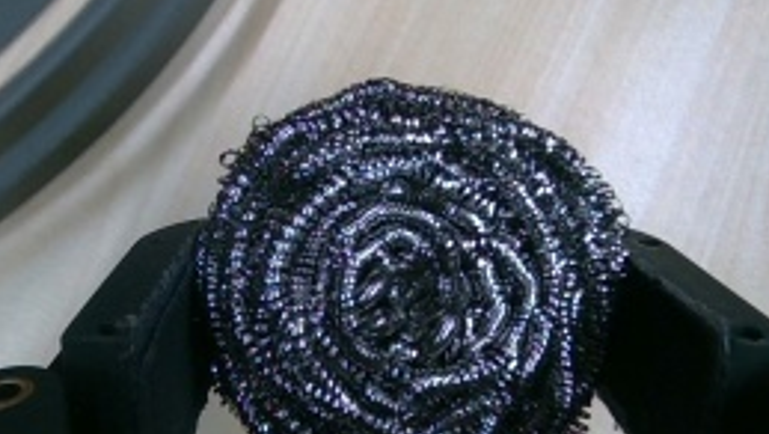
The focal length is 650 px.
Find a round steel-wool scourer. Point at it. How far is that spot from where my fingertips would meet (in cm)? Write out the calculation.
Where the fingertips would meet: at (393, 269), depth ≈ 11.4 cm
Round steel-wool scourer: at (414, 257), depth ≈ 8.0 cm
Ahead = object depth - fingertip depth = 8.0 - 11.4 = -3.4 cm
Right of the fingertips ≈ 0.0 cm
Down from the fingertips ≈ -0.4 cm
Straight-line distance = sqrt(ahead^2 + right^2 + down^2) = sqrt((-3.4)^2 + 0.0^2 + (-0.4)^2) = 3.4 cm
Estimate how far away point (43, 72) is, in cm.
12.6
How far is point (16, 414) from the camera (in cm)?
6.3
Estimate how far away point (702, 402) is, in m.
0.071
